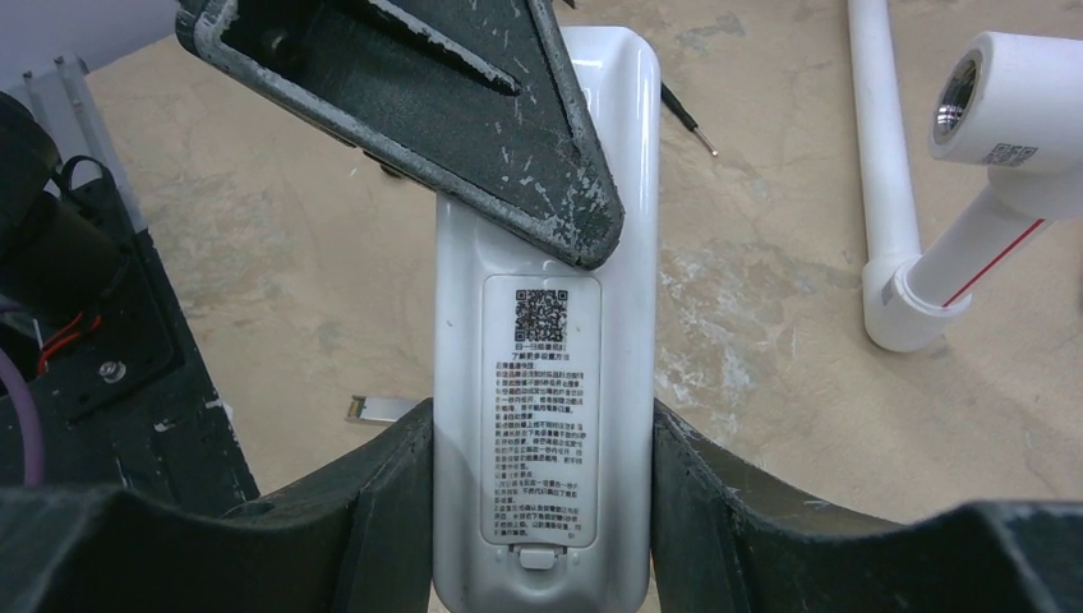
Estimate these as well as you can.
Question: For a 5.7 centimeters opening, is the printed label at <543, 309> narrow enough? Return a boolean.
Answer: True

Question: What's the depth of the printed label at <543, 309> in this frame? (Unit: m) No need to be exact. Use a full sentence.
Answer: Relative to the camera, the printed label at <543, 309> sits at a depth of 0.11 meters.

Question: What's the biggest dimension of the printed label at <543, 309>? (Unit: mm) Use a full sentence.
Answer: The object referred to as the printed label at <543, 309> is roughly 53 millimeters long.

